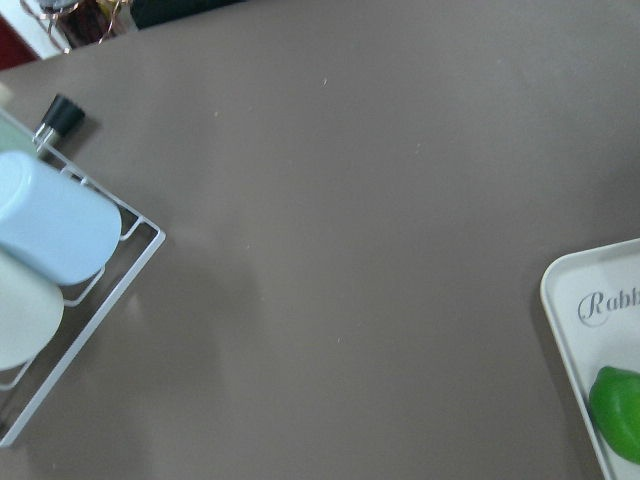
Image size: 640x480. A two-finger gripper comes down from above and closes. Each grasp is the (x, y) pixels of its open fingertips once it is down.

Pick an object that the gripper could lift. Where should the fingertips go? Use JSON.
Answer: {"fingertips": [[112, 232], [184, 225]]}

